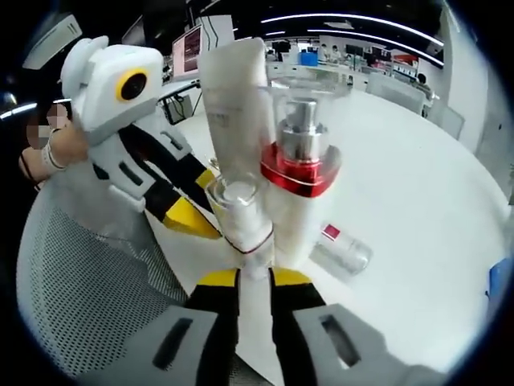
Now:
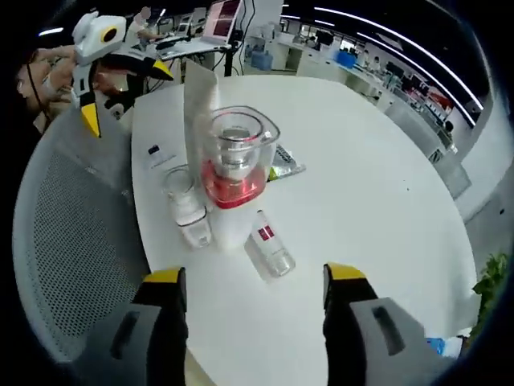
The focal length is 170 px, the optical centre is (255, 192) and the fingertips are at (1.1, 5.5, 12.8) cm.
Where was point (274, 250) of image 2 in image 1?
[346, 245]
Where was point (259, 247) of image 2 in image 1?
[329, 249]
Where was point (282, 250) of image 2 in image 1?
[354, 243]
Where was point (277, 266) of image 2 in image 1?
[356, 261]
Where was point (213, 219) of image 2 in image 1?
[286, 228]
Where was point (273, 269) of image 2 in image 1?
[352, 266]
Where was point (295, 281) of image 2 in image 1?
[374, 272]
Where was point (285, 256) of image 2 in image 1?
[359, 249]
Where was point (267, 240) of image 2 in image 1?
[336, 239]
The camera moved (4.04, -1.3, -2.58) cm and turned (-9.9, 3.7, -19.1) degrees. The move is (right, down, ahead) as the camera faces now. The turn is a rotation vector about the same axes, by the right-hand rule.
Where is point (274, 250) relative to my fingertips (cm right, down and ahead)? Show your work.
Match in image 1: (346, 245)
Lens distortion: too large to triangulate
Depth: about 18.3 cm
Right of the camera: about 2.1 cm
Down from the camera: about 6.5 cm
From the fingertips = (right, down, depth) - fingertips = (2.1, 6.5, 18.3) - (1.1, 5.5, 12.8) = (1.0, 1.0, 5.5) cm
Is that point where the fingertips would close? no
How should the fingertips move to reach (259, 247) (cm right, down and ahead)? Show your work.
Match in image 1: (329, 249)
Lens distortion: too large to triangulate
Depth: about 18.8 cm
Right of the camera: about 0.5 cm
Down from the camera: about 6.3 cm
From the fingertips = (right, down, depth) - fingertips = (0.5, 6.3, 18.8) - (1.1, 5.5, 12.8) = (-0.6, 0.8, 6.0) cm
Is that point where the fingertips would close? no
